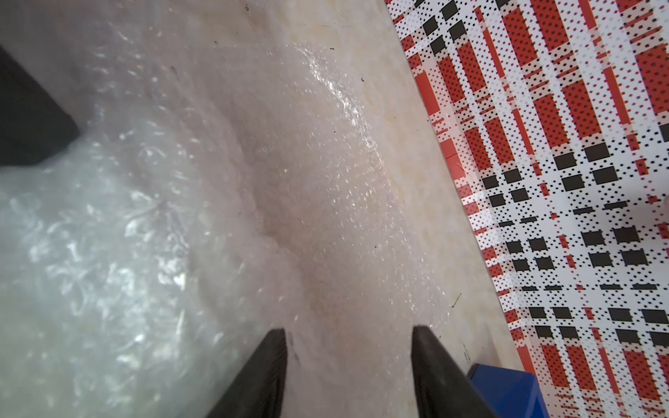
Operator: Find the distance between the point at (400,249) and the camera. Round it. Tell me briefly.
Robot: Around 29 cm.
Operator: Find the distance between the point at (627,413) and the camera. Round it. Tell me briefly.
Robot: Around 39 cm.
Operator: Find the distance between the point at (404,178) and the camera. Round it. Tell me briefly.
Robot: Around 33 cm.
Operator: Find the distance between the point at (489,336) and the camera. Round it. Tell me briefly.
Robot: Around 39 cm.
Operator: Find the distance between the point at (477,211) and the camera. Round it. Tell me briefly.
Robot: Around 46 cm.
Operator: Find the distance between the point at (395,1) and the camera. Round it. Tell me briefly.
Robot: Around 44 cm.
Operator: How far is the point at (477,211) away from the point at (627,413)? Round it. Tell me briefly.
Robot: It's about 34 cm.
